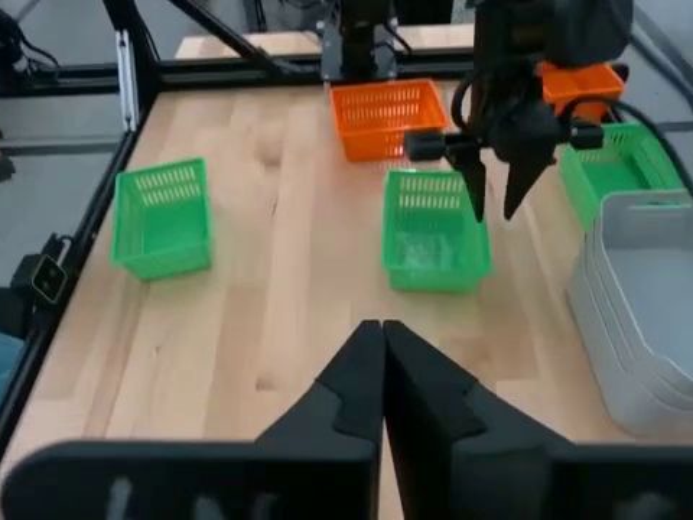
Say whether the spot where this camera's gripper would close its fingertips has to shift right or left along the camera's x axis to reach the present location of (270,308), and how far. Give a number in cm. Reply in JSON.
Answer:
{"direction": "left", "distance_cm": 9.3}

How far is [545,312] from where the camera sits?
52.1 centimetres

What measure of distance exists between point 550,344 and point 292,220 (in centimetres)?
33.8

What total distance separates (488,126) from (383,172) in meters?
0.253

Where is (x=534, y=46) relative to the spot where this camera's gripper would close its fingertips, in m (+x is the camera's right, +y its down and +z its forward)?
(0.137, -0.181, 0.249)

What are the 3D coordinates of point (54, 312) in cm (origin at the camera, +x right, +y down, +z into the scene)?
(-33.5, 6.0, 52.1)

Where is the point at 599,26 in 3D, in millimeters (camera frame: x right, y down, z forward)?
(183, -168, 339)

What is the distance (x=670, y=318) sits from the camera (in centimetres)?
45.7

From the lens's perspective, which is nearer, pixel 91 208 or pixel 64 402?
pixel 64 402

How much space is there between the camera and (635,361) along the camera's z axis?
395 mm

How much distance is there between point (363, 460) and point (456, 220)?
0.577 m

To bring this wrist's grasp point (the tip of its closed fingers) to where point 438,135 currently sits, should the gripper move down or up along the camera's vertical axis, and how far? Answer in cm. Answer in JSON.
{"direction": "up", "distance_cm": 13.9}

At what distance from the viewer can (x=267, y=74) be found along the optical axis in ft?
2.626

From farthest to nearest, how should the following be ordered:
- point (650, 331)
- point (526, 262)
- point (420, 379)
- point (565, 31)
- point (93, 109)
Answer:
point (93, 109) > point (526, 262) > point (650, 331) > point (565, 31) > point (420, 379)

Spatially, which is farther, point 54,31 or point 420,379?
point 54,31

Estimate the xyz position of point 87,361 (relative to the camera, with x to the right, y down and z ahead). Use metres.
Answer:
(-0.277, 0.109, 0.488)

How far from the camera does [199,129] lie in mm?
741

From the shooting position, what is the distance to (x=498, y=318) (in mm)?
516

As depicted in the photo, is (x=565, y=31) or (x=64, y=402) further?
(x=64, y=402)

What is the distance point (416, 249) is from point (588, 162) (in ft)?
0.930

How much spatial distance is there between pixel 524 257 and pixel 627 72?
40.1 cm

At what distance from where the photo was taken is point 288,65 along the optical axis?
803 mm

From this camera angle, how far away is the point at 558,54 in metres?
0.344

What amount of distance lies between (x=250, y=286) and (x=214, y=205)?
151mm

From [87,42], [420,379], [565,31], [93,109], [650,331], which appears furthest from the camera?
[87,42]

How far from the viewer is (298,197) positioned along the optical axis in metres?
0.639

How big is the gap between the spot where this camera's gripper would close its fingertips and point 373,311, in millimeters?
417
